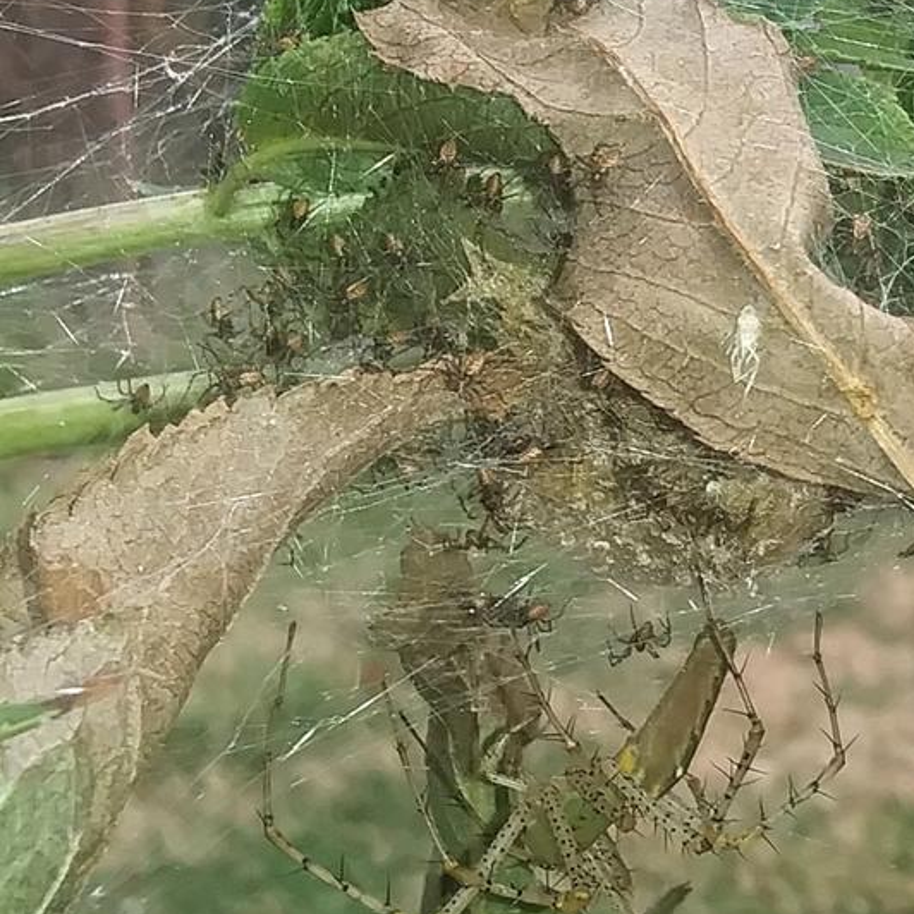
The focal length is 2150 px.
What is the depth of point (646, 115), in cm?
17.1
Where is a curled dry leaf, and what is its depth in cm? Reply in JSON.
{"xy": [705, 236], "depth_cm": 16.9}
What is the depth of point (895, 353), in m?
0.167
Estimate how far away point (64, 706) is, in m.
0.165
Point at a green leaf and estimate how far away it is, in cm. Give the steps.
Location: (378, 109)
Opposite edges: (248, 85), (547, 136)
Apparent size = sqrt((547 - 248)^2 + (136 - 85)^2) = 303 px
Physical size: about 2.6 cm
Depth = focal length * physical size / apparent size = 2150 * 2.6 / 303 = 18.4 cm
